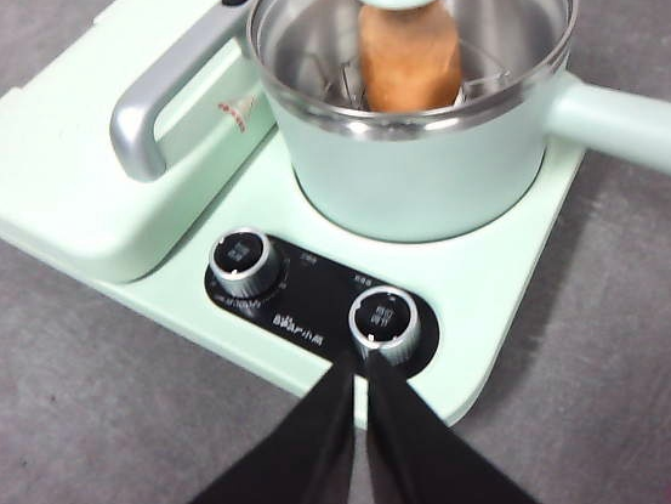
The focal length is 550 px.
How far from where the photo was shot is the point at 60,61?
39.9cm

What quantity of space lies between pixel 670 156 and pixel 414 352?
144mm

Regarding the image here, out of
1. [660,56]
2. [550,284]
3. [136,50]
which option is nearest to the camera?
[550,284]

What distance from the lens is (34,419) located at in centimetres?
34.2

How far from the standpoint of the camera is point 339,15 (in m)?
0.314

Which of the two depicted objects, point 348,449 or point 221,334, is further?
point 221,334

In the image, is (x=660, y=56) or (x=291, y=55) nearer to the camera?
(x=291, y=55)

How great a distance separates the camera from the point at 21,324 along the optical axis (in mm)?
383

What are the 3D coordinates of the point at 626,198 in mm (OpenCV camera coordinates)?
(192, -35, 355)

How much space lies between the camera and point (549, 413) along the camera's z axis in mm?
292

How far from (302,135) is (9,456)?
0.258 metres

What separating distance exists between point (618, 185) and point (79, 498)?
1.247 ft

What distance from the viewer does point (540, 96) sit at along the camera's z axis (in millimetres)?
240

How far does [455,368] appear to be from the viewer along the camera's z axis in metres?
0.257

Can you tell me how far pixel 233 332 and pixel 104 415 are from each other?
11.1cm

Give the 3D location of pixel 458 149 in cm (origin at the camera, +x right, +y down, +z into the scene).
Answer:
(5.4, -4.5, 23.9)

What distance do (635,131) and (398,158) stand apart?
107 millimetres

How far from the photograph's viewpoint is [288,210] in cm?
32.7

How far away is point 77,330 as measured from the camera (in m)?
0.372

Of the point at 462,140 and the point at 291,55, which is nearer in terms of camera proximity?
the point at 462,140

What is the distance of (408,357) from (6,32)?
59.0 centimetres

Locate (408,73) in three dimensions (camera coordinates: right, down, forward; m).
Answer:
(0.035, -0.085, 0.258)

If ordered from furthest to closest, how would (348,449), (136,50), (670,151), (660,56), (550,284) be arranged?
1. (660,56)
2. (136,50)
3. (550,284)
4. (670,151)
5. (348,449)
